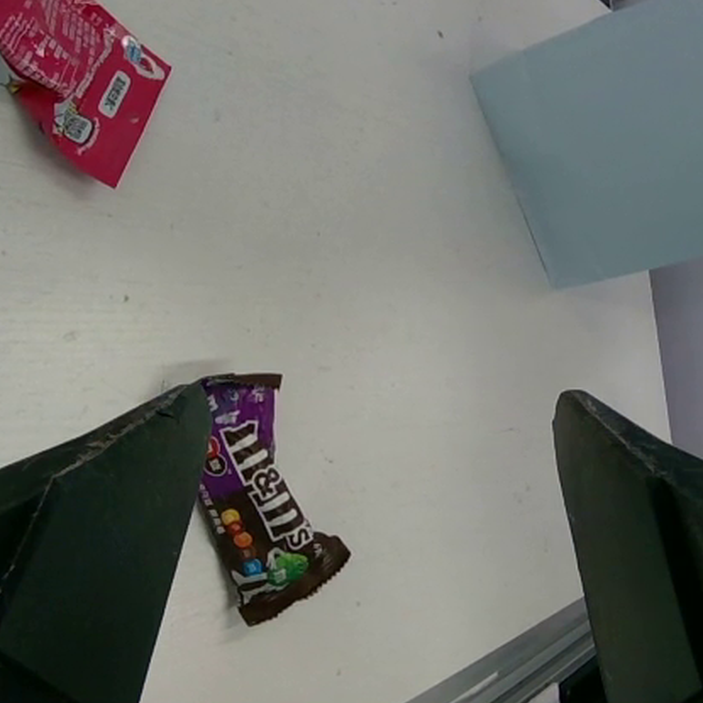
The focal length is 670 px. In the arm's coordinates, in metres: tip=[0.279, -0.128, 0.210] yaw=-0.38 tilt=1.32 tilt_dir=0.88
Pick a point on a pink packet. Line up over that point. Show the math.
Pink packet: pixel (36, 38)
Spot straight below the gripper: (30, 455)
Offset right in the image ≈ -0.037 m
Offset up in the image ≈ 0.163 m
Image right, in the arm's axes = (cos(yaw), sin(yaw)) = (cos(-0.38), sin(-0.38)) = (0.929, -0.371)
Image up, in the arm's axes = (-sin(yaw), cos(yaw)) = (0.371, 0.929)
Move = offset right × image right + offset up × image up = -0.037 × (0.929, -0.371) + 0.163 × (0.371, 0.929) = (0.026, 0.165) m
New position = tip + move = (0.279, -0.128) + (0.026, 0.165) = (0.305, 0.037) m
Length of the move = √(0.026² + 0.165²) = 0.167 m
Lined up before moving (within 0.02 m)? 0.167 ≥ 0.02, so no
